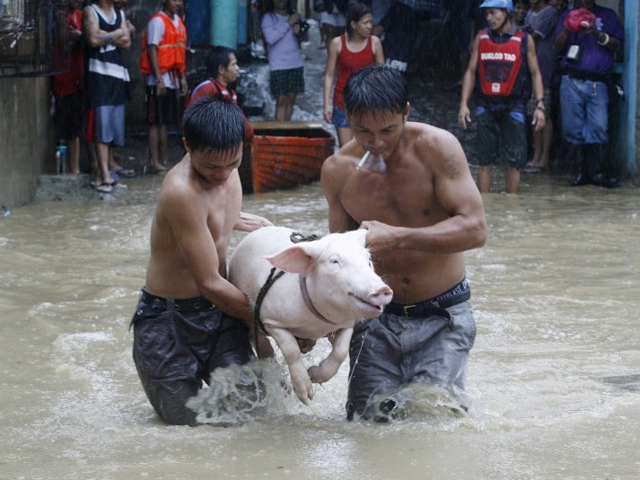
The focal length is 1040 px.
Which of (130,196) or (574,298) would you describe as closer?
(574,298)

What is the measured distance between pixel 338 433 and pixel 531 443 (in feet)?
2.68

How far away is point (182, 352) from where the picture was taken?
4.58 meters

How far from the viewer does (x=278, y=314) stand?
4.16 metres

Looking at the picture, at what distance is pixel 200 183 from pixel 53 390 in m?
1.69

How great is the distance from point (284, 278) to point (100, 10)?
7998 mm

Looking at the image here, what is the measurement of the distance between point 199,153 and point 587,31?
348 inches

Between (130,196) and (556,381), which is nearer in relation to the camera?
(556,381)

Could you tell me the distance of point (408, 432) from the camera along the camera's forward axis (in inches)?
174

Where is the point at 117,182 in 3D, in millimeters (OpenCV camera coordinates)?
(-2378, -673, 12248)

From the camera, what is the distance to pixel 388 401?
14.9 feet

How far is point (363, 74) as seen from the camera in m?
4.32

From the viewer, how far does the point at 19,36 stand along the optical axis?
34.3ft

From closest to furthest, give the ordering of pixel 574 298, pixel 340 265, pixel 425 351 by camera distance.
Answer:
pixel 340 265 < pixel 425 351 < pixel 574 298

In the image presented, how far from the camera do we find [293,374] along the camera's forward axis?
408cm

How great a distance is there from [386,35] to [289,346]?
432 inches

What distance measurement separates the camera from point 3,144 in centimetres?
1049

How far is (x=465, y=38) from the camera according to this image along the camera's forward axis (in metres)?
15.8

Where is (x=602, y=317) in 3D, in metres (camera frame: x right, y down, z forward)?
(1.86, 0.51, 6.86)

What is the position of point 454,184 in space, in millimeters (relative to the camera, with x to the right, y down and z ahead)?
(562, -232, 4355)

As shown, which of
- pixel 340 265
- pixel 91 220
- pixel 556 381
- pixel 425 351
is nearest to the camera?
pixel 340 265

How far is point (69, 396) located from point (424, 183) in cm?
219

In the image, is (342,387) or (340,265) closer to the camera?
(340,265)
